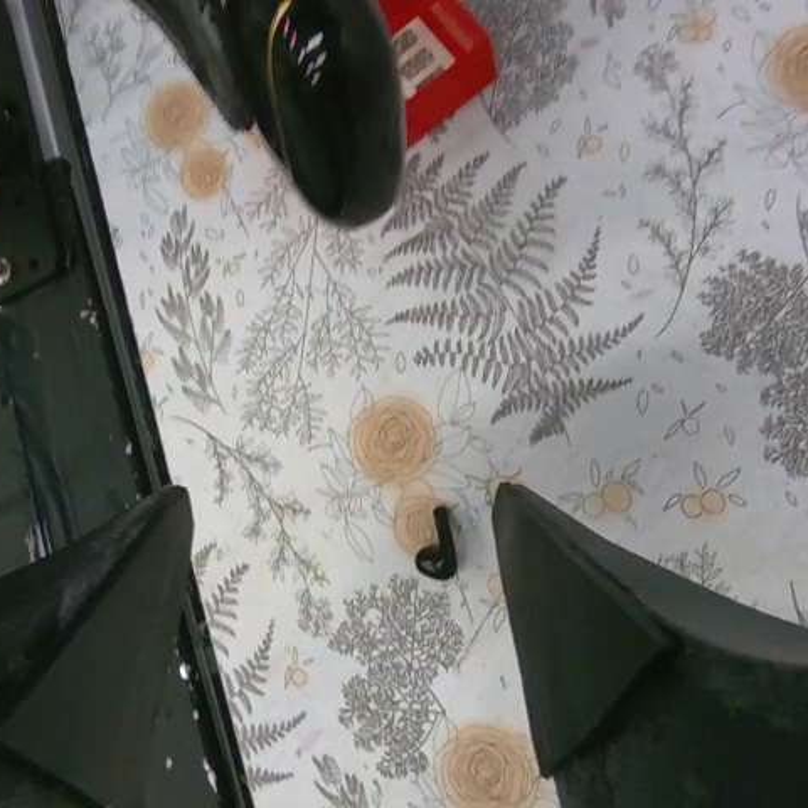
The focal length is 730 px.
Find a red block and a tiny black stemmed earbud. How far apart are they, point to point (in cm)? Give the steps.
Red block: pixel (440, 37), depth ≈ 34.8 cm
Tiny black stemmed earbud: pixel (435, 559), depth ≈ 31.5 cm
Offset in the image plane ≈ 24.4 cm
Depth offset = 34.8 - 31.5 = 3.3 cm
Total distance = √(offset in the image plane² + depth offset²) = √(24.4² + 3.3²) = 24.6 cm
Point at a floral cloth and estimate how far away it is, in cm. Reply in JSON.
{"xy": [682, 315], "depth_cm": 30.4}
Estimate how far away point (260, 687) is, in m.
0.34
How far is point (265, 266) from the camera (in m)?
0.36
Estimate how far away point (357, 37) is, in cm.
12.5
